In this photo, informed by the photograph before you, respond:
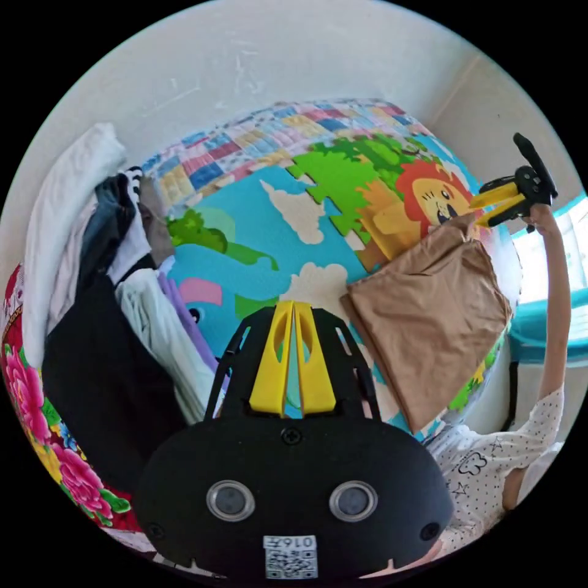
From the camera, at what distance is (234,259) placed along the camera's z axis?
0.323 metres

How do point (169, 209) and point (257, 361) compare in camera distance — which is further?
point (169, 209)

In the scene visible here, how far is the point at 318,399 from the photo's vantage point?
0.062m

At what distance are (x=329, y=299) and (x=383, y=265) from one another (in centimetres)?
13.9

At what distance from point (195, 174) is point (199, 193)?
0.093 metres

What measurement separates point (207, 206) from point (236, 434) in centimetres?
43.7

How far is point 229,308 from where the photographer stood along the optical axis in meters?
0.310

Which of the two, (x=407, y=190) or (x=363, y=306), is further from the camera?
(x=407, y=190)

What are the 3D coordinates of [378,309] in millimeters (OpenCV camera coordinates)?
(153, 19, 295)

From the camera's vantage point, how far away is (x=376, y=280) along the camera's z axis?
0.994ft

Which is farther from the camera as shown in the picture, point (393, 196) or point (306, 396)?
point (393, 196)

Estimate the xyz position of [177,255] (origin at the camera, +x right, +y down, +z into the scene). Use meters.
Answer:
(-0.262, -0.097, 0.321)

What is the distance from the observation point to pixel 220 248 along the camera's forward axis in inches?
12.80

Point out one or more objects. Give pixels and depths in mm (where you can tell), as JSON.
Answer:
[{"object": "red flowered cloth", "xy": [42, 422]}, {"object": "folded brown t-shirt", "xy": [429, 319], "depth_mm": 286}, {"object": "plain pale wall", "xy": [245, 67]}, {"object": "cartoon lion", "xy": [421, 195], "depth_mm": 357}, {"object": "white dotted sleeve", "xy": [542, 422]}]

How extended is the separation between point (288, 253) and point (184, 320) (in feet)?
0.779

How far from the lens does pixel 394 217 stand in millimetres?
343

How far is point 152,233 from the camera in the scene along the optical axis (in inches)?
10.59

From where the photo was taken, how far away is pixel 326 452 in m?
0.040
